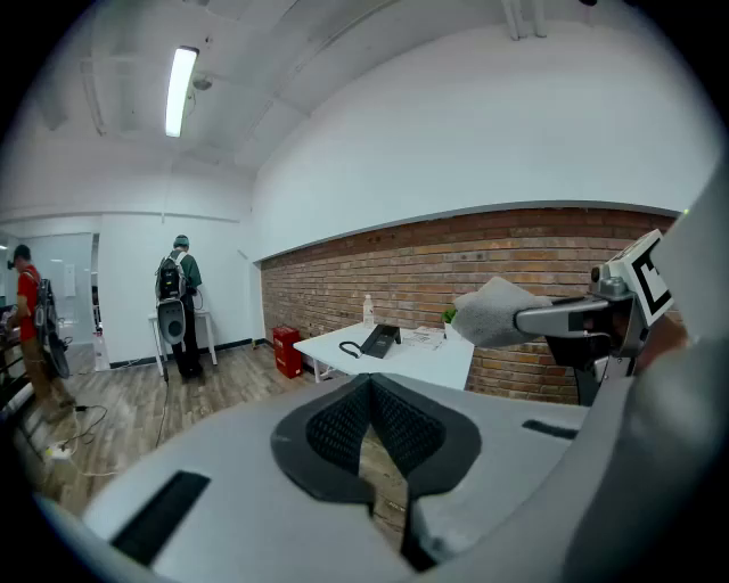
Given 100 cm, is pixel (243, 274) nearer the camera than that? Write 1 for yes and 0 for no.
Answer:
0
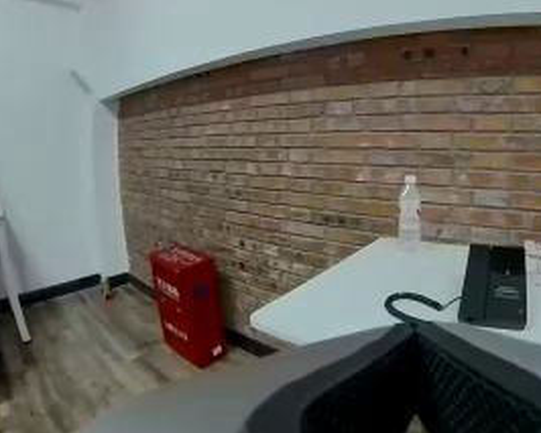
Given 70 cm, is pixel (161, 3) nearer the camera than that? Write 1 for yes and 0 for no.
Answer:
0
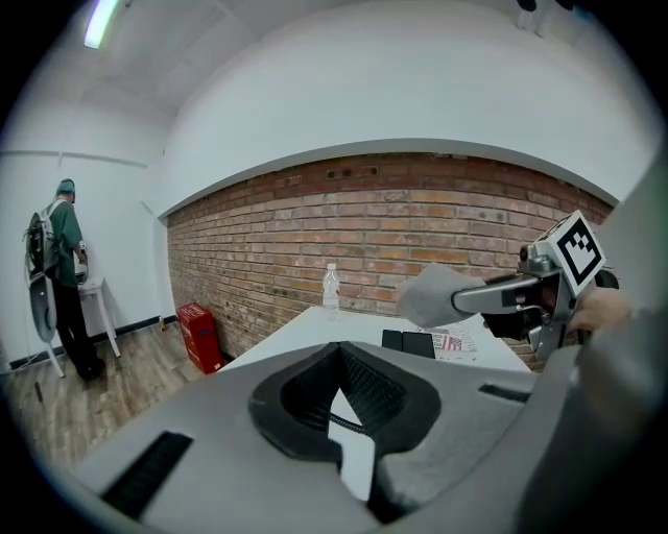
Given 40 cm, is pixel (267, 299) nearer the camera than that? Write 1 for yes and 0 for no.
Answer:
0
